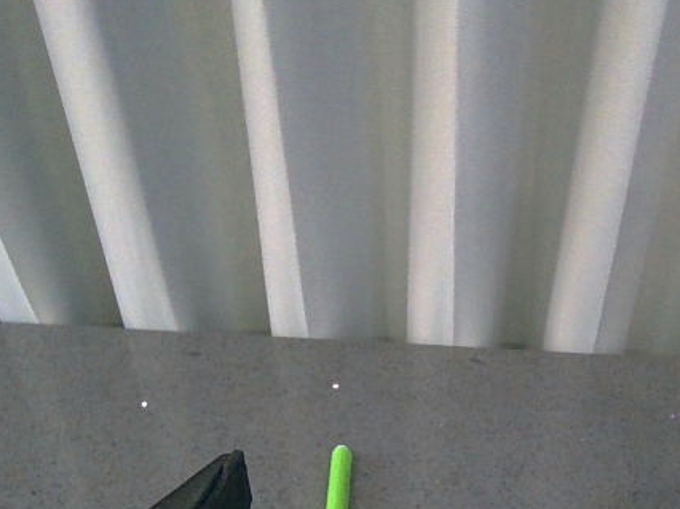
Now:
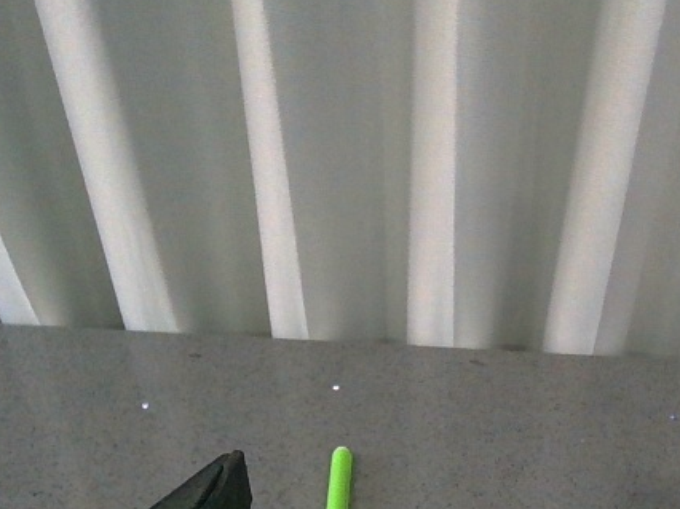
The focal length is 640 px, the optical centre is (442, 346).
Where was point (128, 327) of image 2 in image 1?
[127, 325]
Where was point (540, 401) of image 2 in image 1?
[540, 399]
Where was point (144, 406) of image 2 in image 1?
[143, 404]
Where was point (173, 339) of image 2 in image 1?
[172, 337]
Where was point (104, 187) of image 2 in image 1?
[103, 185]
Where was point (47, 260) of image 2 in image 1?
[45, 258]
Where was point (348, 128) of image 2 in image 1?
[348, 125]
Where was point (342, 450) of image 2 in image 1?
[342, 449]
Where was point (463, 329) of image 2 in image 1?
[463, 327]
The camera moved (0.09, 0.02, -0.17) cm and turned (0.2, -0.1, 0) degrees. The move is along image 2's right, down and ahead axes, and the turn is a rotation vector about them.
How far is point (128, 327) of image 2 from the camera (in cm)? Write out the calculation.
In image 1: (127, 325)
Lens distortion: small
Without the rotation = (127, 325) rotated by (-0.2, 0.1, 0) degrees = (128, 327)
Shift in x = 128 - 128 = 0 px, too small to triangulate
Estimated depth ≈ 67.8 cm
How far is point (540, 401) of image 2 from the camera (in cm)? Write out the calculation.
In image 1: (540, 399)
Lens distortion: small
Without the rotation = (540, 399) rotated by (-0.2, 0.1, 0) degrees = (541, 401)
Shift in x = 541 - 540 = 1 px, too small to triangulate
Estimated depth ≈ 59.8 cm
